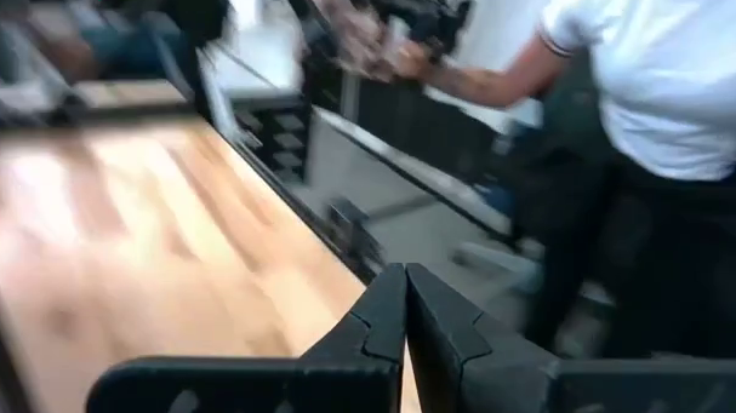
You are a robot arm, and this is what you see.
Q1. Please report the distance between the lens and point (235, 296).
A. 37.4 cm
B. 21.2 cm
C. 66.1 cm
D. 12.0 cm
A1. A

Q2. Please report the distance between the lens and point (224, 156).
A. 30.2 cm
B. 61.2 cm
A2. B

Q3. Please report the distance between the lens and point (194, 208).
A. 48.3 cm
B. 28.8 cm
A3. A

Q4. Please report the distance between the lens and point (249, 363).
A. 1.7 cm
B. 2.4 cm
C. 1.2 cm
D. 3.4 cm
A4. D

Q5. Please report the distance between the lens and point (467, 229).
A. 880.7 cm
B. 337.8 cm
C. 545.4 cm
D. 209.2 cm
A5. D

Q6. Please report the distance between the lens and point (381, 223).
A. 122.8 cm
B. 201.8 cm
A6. B

